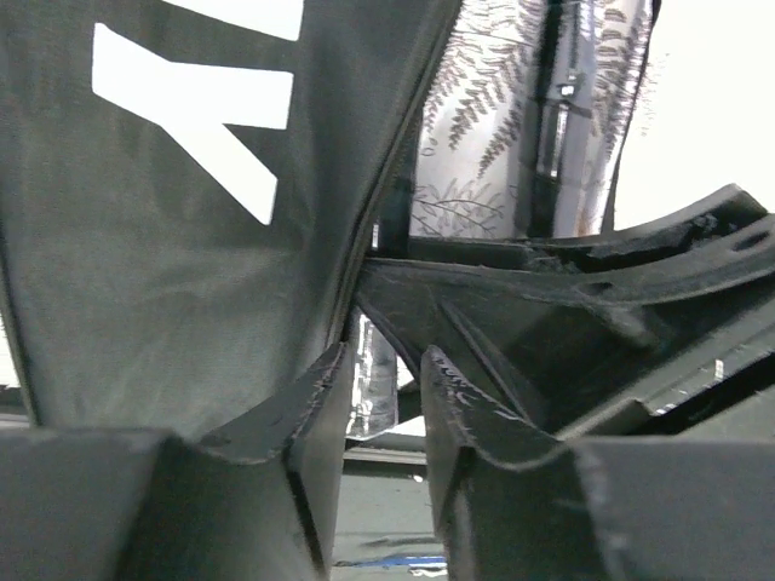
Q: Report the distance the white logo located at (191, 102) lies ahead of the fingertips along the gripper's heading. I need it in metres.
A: 0.058
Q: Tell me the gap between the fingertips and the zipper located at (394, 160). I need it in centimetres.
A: 6.4
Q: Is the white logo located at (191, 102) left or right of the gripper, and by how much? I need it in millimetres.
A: left: 60
